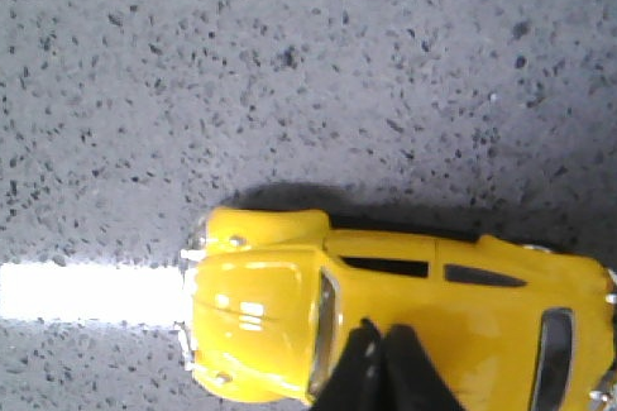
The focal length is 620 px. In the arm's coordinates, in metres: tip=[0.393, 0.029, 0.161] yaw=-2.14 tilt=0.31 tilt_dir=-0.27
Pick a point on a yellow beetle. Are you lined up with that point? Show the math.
Yellow beetle: pixel (525, 326)
Spot straight below the gripper: (404, 309)
Gap right in the image ≈ 0.028 m
Gap up in the image ≈ 0.005 m (measured in the arm's xy plane; from this camera angle, the point appears below the landing spot)
Image right, in the arm's axes = (cos(yaw), sin(yaw)) = (cos(-2.14), sin(-2.14)) = (-0.539, -0.842)
Image up, in the arm's axes = (-sin(yaw), cos(yaw)) = (0.842, -0.539)
Move = gap right × image right + gap up × image up = 0.028 × (-0.539, -0.842) + 0.005 × (0.842, -0.539) = (-0.011, -0.026) m
Target = tip + move = (0.393, 0.029) + (-0.011, -0.026) = (0.382, 0.003) m
Length of the move = √((-0.011)² + (-0.026)²) = 0.028 m
Lined up (within 0.02 m)? 0.028 ≥ 0.02, so no
